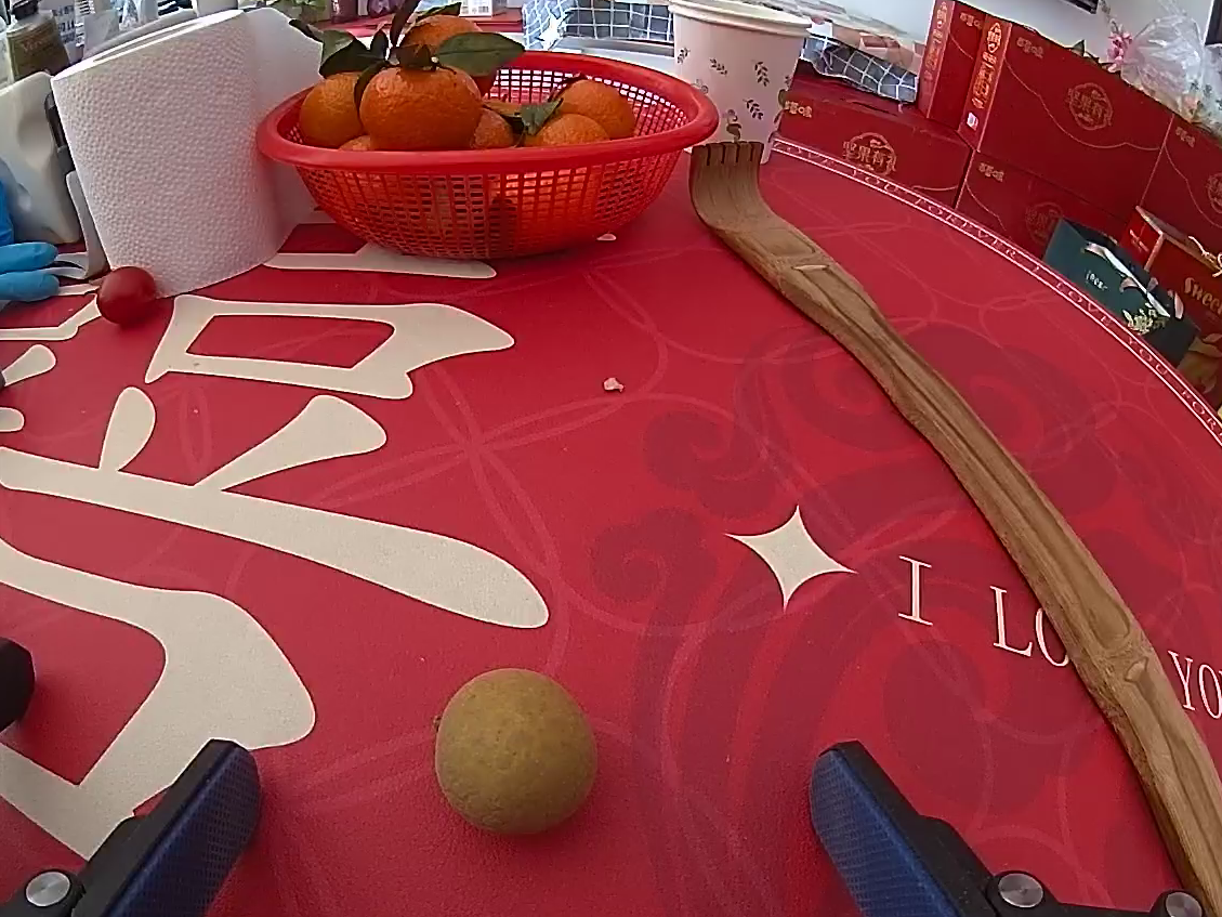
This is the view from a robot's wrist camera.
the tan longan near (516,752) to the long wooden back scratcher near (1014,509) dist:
14cm
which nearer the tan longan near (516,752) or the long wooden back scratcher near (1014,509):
the tan longan
